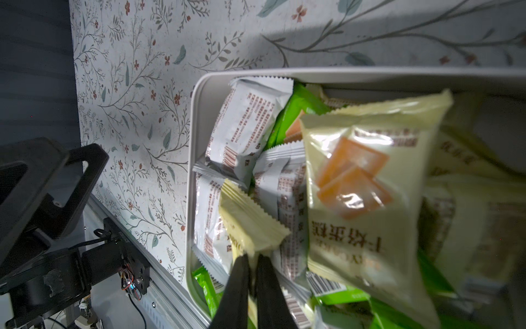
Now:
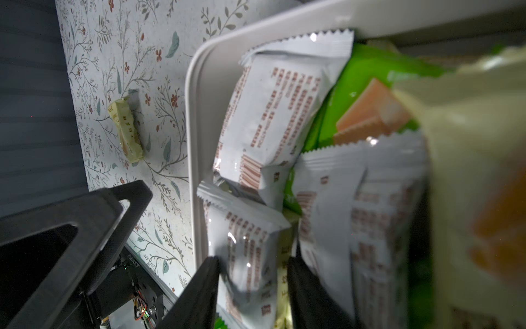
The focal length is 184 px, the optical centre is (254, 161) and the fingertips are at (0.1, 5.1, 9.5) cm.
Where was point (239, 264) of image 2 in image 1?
[214, 213]
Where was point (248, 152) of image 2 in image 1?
[228, 144]
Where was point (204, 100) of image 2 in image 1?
[203, 107]
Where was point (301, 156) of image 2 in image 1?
[264, 151]
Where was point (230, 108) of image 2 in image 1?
[220, 115]
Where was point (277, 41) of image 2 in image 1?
[252, 76]
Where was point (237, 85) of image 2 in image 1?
[226, 100]
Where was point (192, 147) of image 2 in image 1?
[192, 140]
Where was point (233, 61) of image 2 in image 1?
[224, 84]
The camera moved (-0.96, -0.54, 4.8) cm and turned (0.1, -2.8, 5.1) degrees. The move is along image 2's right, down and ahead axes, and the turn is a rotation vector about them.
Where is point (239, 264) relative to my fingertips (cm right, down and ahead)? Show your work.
Same point in image 1: (214, 213)
Lens distortion: small
Without the rotation = (214, 213) rotated by (-0.1, 2.8, -5.1) degrees = (228, 216)
Disparity in y = 216 - 264 = -48 px
Pixels from centre = 216 - 161 = 55 px
Depth = (focal length · move down - pixels from centre · move ahead) / disparity = (184 · (-0.54) - 55 · 4.8) / (-48) = (-99.36 - 264) / (-48) = -363.36 / (-48) = 7.6 cm
Right of the camera ≈ -0.6 cm
Down from the camera ≈ 4.0 cm
From the fingertips = (right, down, depth) - fingertips = (-0.6, 4.0, 7.6) - (0.1, 5.1, 9.5) = (-0.7, -1.1, -1.9) cm
Would closing now pinch that exact spot? no
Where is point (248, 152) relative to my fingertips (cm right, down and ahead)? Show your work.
Same point in image 1: (228, 144)
Lens distortion: small
Without the rotation = (228, 144) rotated by (-0.1, 2.8, -5.1) degrees = (236, 146)
Disparity in x = 236 - 248 = -12 px
Pixels from centre = 236 - 254 = -18 px
Depth = (focal length · move right - pixels from centre · move ahead) / disparity = (184 · (-0.96) - (-18) · 4.8) / (-12) = (-176.64 - (-86.4)) / (-12) = -90.24 / (-12) = 7.5 cm
Right of the camera = (x - centre x) · depth / focal length = (248 - 254) · 7.5 / 184 = -0.2 cm
Down from the camera = (y - centre y) · depth / focal length = (152 - 161) · 7.5 / 184 = -0.4 cm
From the fingertips = (right, down, depth) - fingertips = (-0.2, -0.4, 7.5) - (0.1, 5.1, 9.5) = (-0.3, -5.5, -2.0) cm
Would closing now pinch that exact spot? no
